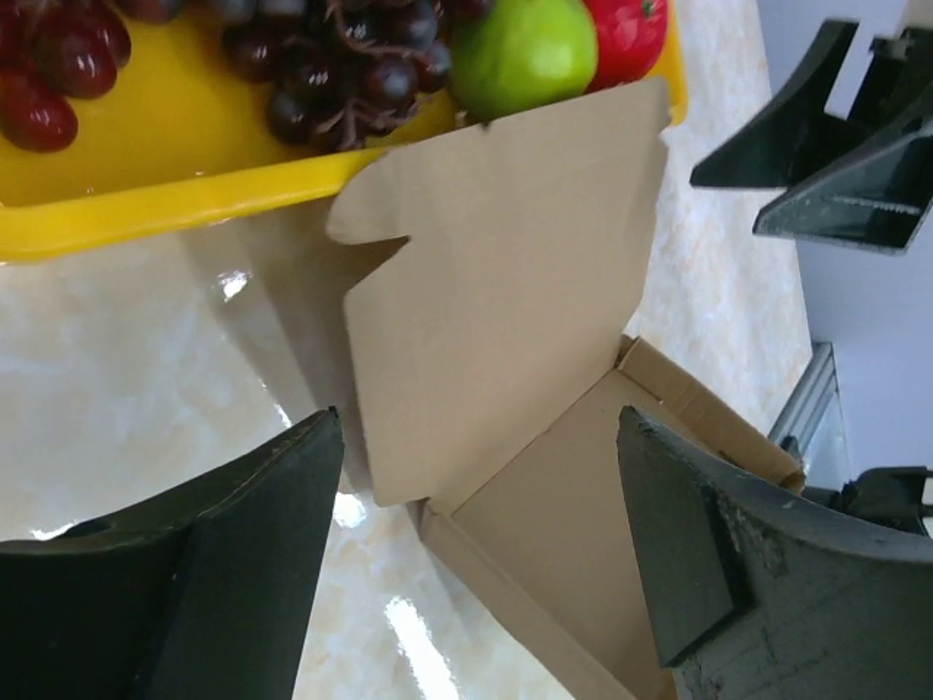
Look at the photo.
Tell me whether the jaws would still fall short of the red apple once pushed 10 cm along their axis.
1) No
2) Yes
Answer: 2
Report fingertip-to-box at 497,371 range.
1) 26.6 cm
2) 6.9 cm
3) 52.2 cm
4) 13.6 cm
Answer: 4
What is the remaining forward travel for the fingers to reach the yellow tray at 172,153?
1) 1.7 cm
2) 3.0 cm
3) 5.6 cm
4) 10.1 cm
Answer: 4
